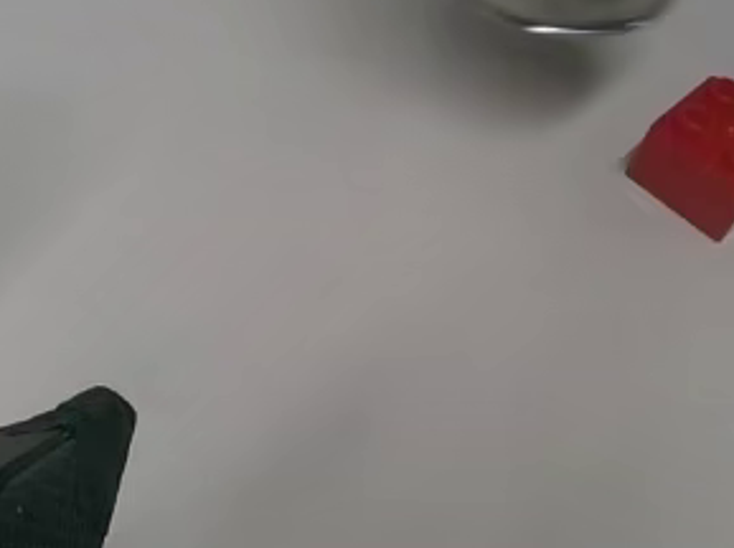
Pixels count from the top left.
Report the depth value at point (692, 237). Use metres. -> 0.266 metres.
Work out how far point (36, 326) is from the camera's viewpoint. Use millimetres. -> 219 millimetres.
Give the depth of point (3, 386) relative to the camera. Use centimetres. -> 20.9 centimetres.
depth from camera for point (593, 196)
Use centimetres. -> 26.9 centimetres.
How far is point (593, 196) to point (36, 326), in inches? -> 5.7 inches.
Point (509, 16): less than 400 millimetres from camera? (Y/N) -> Y.
